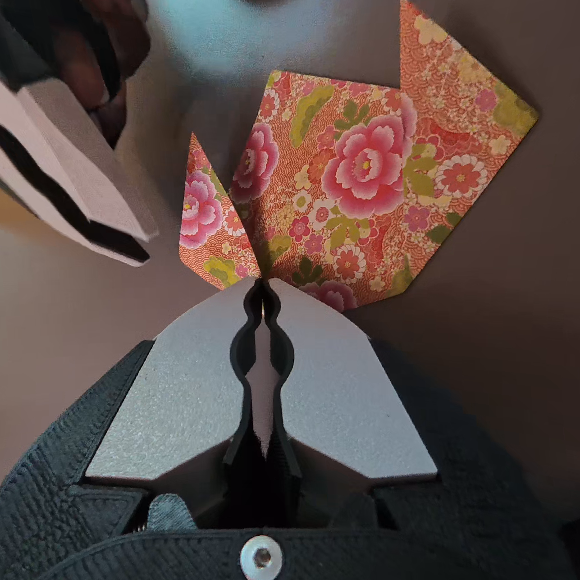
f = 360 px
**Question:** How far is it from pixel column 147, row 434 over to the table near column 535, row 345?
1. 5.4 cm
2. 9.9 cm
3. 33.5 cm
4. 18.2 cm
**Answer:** 2. 9.9 cm

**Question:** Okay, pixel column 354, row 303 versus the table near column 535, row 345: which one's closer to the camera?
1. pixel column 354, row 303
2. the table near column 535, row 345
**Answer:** 2. the table near column 535, row 345

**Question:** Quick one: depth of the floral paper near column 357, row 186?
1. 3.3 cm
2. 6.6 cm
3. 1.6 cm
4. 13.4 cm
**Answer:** 4. 13.4 cm

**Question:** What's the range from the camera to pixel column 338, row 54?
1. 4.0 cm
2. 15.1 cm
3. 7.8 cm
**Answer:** 2. 15.1 cm

